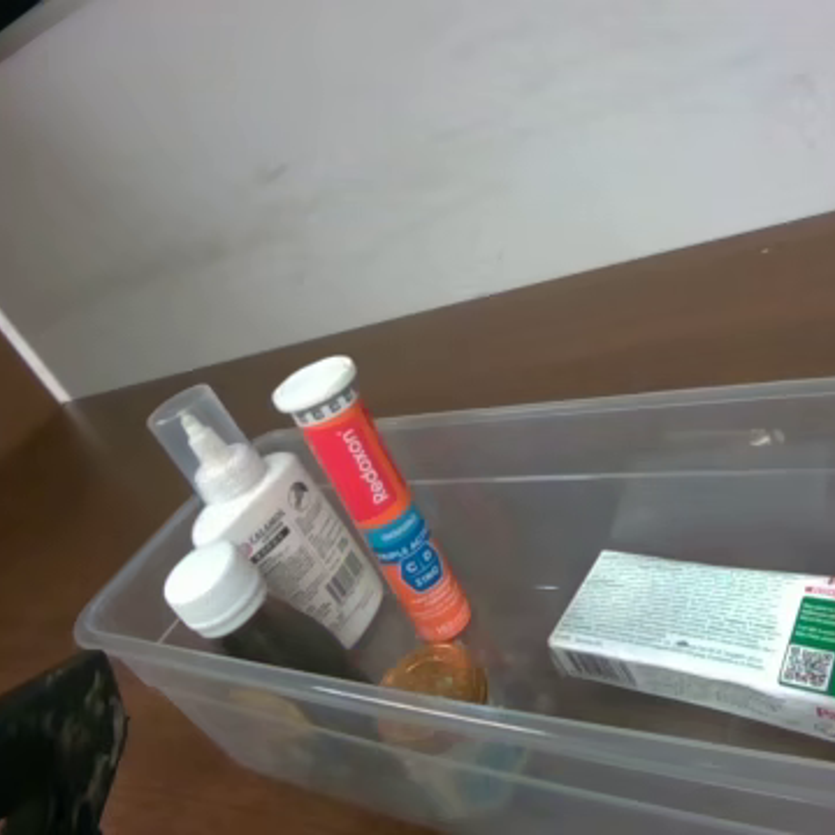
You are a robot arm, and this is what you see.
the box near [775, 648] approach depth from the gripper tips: 12 cm
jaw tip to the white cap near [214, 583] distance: 19 cm
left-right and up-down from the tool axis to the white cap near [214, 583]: 9 cm left, 9 cm down
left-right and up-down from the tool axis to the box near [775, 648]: 9 cm right, 10 cm down
